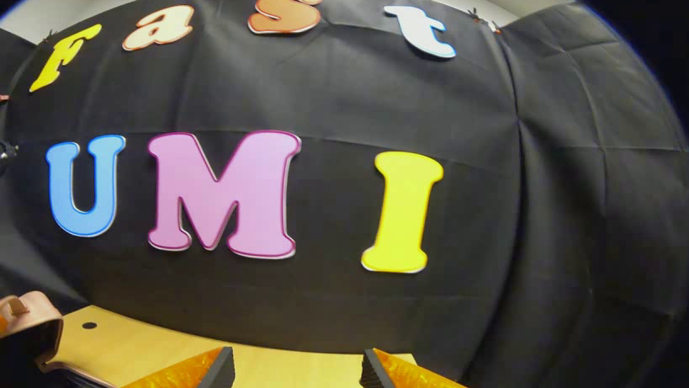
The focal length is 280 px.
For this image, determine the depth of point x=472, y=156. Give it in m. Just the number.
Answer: 0.635
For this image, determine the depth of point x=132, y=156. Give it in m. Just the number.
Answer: 0.517
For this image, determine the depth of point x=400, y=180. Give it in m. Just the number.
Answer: 0.606
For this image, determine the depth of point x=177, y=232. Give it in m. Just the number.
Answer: 0.534
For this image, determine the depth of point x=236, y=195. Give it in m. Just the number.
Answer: 0.555
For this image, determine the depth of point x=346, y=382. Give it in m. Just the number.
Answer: 0.485
